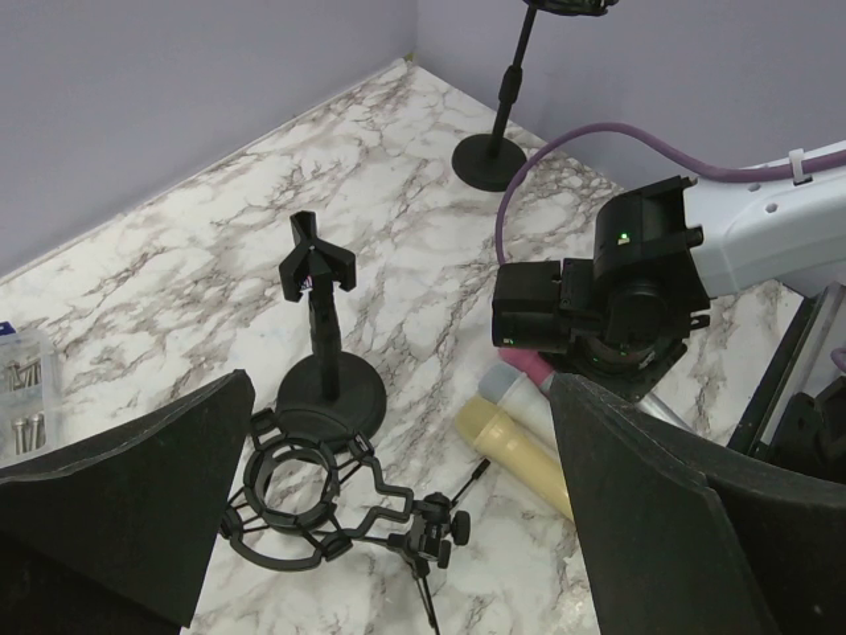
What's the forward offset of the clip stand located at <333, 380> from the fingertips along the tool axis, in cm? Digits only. 18.5
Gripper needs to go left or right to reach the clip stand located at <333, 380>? left
